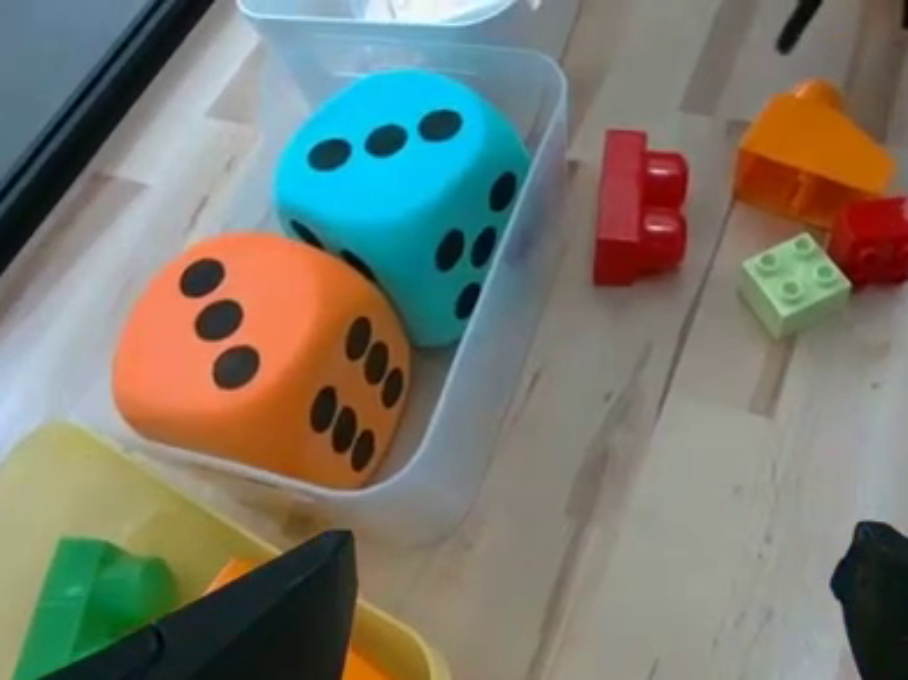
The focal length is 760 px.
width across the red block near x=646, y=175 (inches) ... 1.4
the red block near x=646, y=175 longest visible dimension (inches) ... 2.6
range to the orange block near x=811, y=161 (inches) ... 12.4
